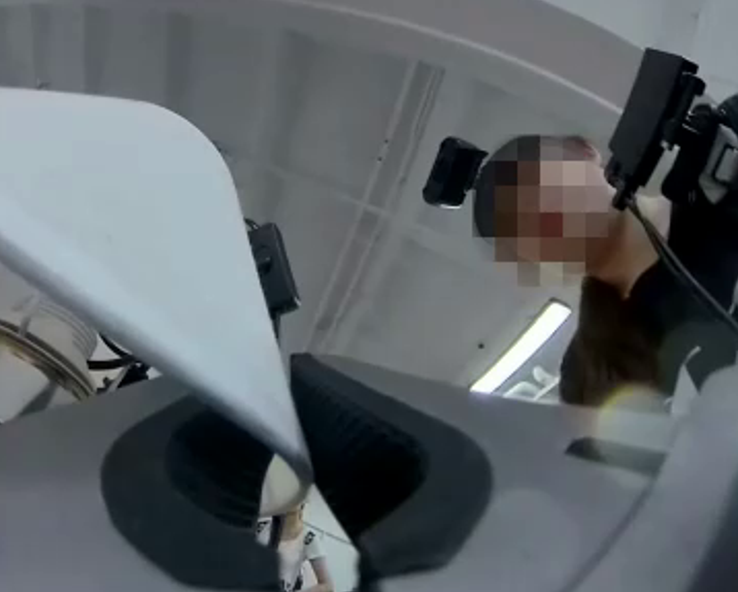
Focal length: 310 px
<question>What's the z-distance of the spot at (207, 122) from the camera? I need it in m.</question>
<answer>2.469</answer>
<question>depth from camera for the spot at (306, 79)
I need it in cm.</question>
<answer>208.0</answer>
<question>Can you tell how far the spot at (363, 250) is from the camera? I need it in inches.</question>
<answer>110.7</answer>
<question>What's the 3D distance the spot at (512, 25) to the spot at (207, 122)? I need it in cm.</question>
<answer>283.3</answer>
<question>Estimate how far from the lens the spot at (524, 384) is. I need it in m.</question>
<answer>2.601</answer>
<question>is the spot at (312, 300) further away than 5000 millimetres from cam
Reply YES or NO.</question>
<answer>NO</answer>
